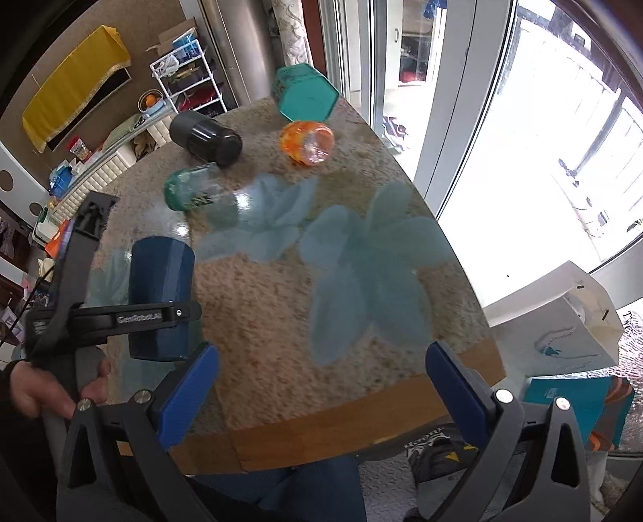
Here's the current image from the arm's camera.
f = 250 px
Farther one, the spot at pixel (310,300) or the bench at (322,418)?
Looks like the spot at pixel (310,300).
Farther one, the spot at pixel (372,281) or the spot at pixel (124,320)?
Looks like the spot at pixel (372,281).
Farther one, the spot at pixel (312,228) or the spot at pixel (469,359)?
Looks like the spot at pixel (312,228).
